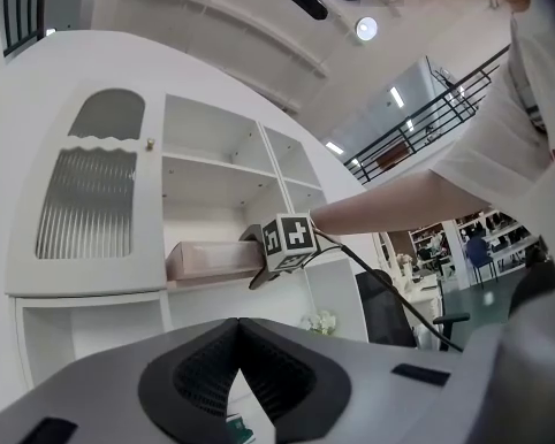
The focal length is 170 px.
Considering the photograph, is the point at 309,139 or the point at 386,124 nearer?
the point at 309,139

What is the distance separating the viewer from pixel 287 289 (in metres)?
0.73

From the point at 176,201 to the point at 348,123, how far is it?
20.938 feet

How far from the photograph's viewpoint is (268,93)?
4.24m

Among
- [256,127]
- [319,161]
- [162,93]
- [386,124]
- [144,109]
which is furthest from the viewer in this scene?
[386,124]

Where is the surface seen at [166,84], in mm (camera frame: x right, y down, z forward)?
(-612, -846, 752)

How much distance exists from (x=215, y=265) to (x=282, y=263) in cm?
12.0

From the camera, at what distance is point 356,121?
531.1 cm

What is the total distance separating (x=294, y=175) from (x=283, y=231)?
2.201 feet

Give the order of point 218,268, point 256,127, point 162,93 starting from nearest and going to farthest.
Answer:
1. point 218,268
2. point 162,93
3. point 256,127

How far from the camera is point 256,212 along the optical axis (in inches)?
26.51

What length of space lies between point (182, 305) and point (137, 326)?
0.463 feet

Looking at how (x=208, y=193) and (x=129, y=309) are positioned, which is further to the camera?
(x=208, y=193)

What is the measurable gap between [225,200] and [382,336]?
1.21 m

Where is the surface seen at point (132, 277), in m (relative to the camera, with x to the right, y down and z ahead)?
(-0.225, 0.088, 0.206)

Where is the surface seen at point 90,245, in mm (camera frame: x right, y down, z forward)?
(-456, 53, 275)

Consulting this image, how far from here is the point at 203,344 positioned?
0.218 feet

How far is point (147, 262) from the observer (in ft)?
0.76

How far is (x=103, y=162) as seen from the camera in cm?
23.8

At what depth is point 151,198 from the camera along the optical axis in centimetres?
27.7

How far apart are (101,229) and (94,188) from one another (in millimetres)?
122

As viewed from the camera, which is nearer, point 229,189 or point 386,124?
point 229,189

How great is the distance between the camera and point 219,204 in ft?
2.08
